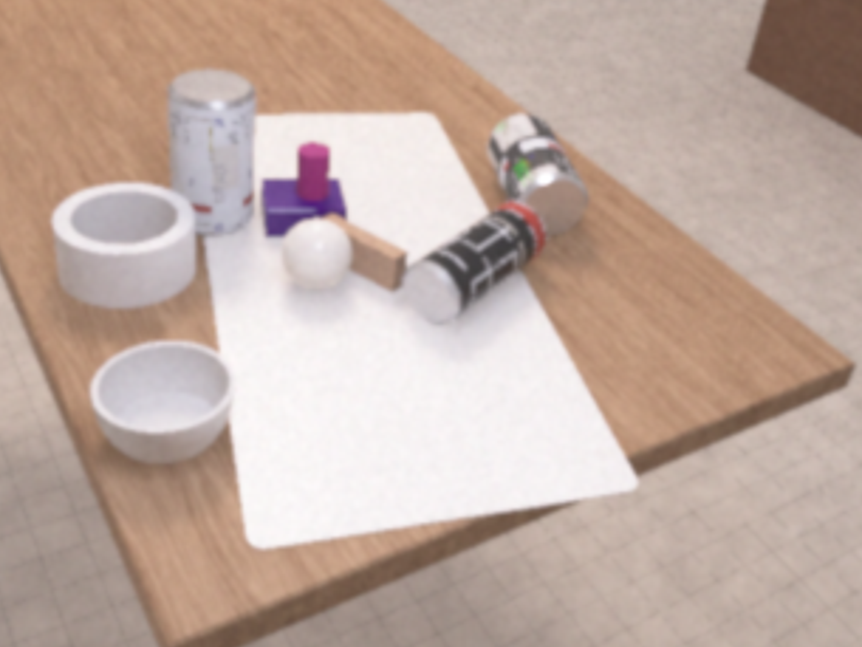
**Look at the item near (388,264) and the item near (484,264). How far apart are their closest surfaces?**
0.6 inches.

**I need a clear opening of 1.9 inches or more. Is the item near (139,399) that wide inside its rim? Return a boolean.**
True

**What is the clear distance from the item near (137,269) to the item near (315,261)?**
2.6 inches.

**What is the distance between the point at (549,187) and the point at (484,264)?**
5.1 inches.

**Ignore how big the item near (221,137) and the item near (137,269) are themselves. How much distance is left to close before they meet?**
0.5 inches.

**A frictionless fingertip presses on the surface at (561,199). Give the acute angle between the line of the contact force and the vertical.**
90 deg.

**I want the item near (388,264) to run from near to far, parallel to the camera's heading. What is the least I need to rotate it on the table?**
57 deg.

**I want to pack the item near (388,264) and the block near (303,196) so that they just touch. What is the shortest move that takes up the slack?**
0.6 inches.

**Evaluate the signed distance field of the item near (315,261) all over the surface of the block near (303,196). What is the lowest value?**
1.5 inches.

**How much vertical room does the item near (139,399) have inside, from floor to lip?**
1.3 inches.

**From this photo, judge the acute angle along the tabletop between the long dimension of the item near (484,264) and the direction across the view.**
53 deg.

